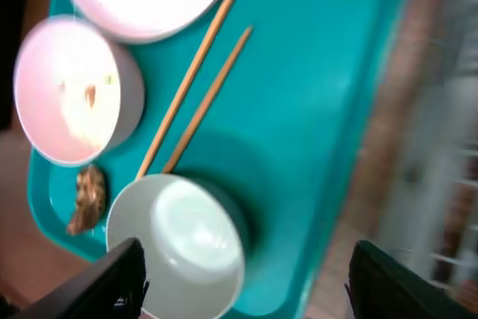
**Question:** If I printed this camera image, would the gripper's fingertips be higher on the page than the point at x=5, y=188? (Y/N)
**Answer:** N

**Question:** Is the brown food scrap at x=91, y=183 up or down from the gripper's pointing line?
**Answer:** down

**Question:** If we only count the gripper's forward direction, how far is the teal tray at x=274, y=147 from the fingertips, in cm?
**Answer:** 16.7 cm

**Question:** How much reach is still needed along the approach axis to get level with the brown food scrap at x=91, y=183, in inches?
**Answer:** 7.9 in

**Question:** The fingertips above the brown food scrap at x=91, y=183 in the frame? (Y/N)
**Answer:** N

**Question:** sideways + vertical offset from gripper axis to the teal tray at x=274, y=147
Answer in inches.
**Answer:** 0.9 in to the right, 1.9 in down

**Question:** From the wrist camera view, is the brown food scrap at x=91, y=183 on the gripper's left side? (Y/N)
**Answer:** Y

